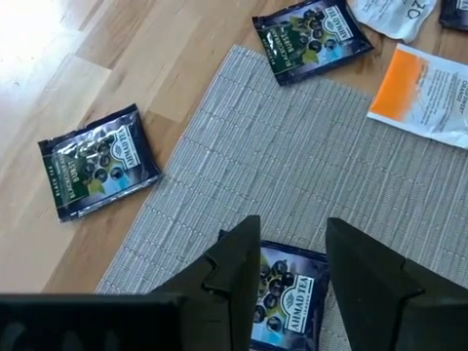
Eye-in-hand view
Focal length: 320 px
How far apart are the fingertips and the black sachet seen at (287, 294)? -> 9.9 cm.
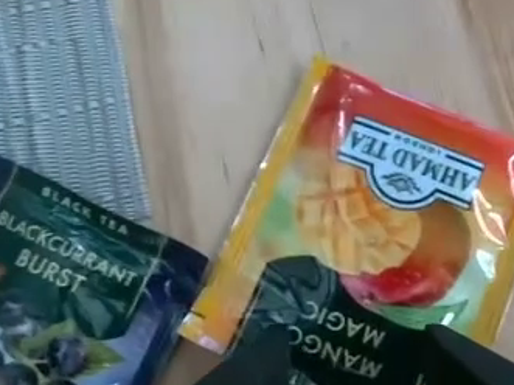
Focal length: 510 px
How far apart are the fingertips and the orange-yellow mango sachet seen at (385, 256)? -> 2.1 cm.
